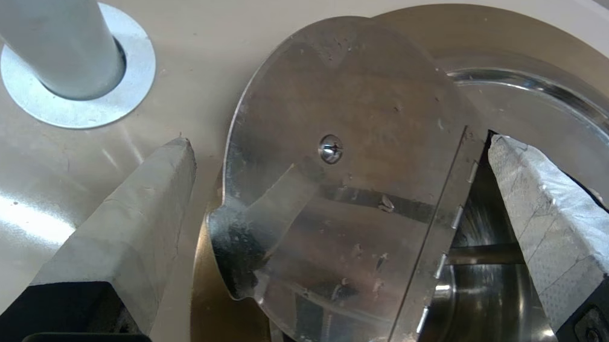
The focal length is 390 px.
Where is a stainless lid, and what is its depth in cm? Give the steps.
Location: (346, 221)
Opposite edges: (285, 333), (402, 34)
Size in pixels = √((402 - 285)² + (333 - 34)²) = 321 px
Physical size ≈ 13.1 cm
Distance = focal length × physical size / size in pixels = 390 × 13.1 / 321 = 15.9 cm
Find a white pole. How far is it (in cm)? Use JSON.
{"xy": [43, 28], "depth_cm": 12.0}
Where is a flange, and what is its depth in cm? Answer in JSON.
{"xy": [526, 40], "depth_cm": 23.0}
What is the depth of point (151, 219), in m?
0.093
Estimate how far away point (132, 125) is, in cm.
17.0
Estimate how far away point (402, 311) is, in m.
0.170
